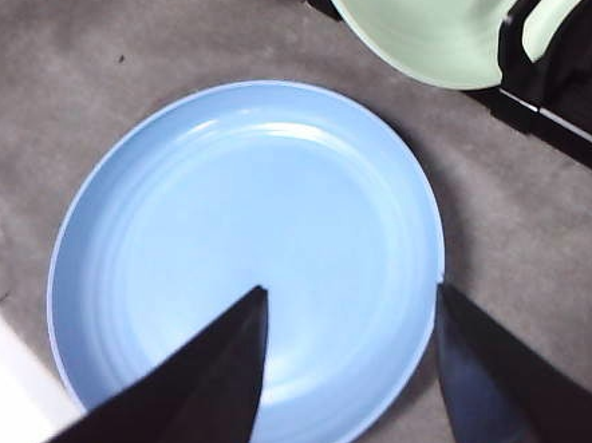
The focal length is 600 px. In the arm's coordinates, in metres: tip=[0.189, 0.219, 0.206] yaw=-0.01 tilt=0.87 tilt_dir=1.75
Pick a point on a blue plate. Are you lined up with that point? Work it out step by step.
Blue plate: at (276, 185)
Spot straight below the gripper: (431, 400)
Offset right in the image ≈ -0.078 m
Offset up in the image ≈ 0.109 m
Image right, in the arm's axes = (cos(yaw), sin(yaw)) = (cos(-0.01), sin(-0.01)) = (1.000, -0.010)
Image up, in the arm's axes = (-sin(yaw), cos(yaw)) = (0.010, 1.000)
Move = offset right · image right + offset up · image up = -0.078 · (1.000, -0.010) + 0.109 · (0.010, 1.000) = (-0.077, 0.110) m
New position = tip + move = (0.189, 0.219) + (-0.077, 0.110) = (0.112, 0.329) m
Length of the move = √((-0.077)² + 0.110²) = 0.134 m
Lined up (within 0.02 m)? 0.134 ≥ 0.02, so no
